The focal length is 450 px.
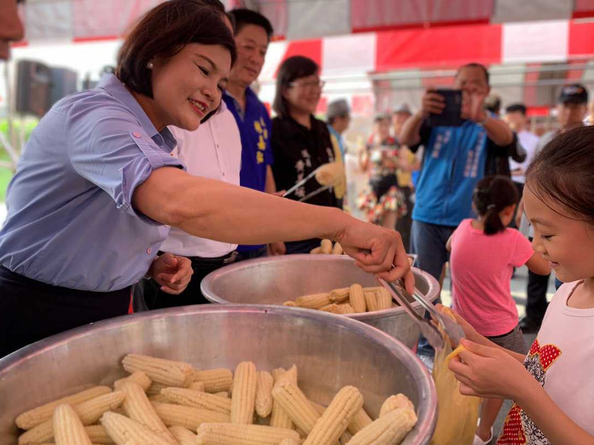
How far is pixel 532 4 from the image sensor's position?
368 centimetres

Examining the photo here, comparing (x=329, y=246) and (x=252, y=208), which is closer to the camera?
(x=252, y=208)

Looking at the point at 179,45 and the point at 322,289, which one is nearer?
the point at 179,45

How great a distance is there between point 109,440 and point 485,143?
2.48 meters

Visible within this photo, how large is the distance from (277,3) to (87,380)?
3715 mm

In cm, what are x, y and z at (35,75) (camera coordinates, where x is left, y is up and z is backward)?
(89, 50, -155)

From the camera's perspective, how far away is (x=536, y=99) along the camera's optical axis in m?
12.4

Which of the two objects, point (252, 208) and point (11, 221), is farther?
point (11, 221)

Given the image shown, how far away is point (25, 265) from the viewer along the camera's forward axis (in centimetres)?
112

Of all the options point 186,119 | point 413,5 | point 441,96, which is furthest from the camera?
point 413,5

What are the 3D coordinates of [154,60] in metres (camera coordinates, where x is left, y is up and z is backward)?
(0.35, 0.39, -1.10)

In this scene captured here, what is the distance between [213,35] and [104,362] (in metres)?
0.85

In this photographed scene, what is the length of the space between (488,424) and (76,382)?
5.62ft

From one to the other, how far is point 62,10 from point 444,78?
30.6ft

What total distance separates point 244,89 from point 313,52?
2557 millimetres

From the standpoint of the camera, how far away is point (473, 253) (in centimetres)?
193

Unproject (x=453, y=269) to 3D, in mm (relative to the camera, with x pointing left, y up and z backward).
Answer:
(-700, -211, -1991)

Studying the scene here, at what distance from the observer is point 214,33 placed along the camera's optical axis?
110cm

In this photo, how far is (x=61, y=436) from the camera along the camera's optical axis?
0.91 m

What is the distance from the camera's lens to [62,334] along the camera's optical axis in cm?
105

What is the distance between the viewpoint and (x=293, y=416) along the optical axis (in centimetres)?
103

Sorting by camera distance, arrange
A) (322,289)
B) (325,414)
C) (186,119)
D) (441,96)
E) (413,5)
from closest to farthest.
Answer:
(325,414)
(186,119)
(322,289)
(441,96)
(413,5)

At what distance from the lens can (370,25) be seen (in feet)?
13.1
